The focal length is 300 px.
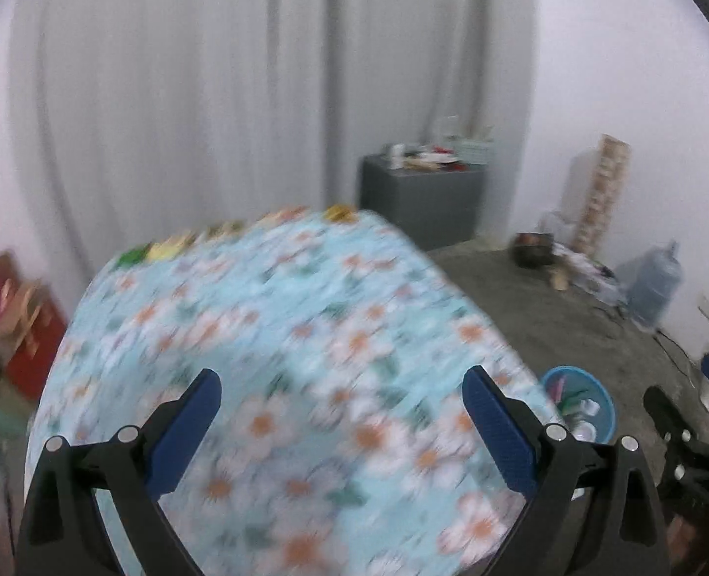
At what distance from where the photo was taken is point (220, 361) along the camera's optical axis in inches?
12.06

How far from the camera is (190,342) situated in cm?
32.3

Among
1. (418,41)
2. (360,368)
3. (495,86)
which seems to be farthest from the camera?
(495,86)

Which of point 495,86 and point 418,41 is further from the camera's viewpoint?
point 495,86

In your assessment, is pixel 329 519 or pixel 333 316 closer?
pixel 329 519

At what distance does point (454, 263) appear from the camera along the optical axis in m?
1.390

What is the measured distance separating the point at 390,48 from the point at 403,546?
154.7 centimetres

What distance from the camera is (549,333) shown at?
1021mm

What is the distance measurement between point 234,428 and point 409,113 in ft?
4.991

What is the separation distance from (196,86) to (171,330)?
96.3 centimetres

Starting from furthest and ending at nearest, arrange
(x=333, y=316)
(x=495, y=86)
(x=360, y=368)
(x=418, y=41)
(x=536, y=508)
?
(x=495, y=86)
(x=418, y=41)
(x=333, y=316)
(x=360, y=368)
(x=536, y=508)

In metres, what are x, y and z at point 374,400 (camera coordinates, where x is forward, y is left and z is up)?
(0.277, -0.020, -0.107)

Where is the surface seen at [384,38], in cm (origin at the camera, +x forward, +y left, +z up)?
(99.3, -14.5, 109.9)

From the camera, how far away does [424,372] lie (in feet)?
0.996

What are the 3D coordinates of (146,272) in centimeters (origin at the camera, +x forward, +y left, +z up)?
(43.3, 35.6, 2.7)

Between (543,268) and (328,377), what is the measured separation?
1.522 m

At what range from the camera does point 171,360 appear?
0.976 feet

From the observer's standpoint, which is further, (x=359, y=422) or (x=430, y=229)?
(x=430, y=229)

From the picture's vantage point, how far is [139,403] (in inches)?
9.67

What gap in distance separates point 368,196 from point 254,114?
654 mm

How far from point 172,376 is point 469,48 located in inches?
72.25

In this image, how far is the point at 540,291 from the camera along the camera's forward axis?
123.5cm

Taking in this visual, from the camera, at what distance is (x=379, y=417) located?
26.1cm
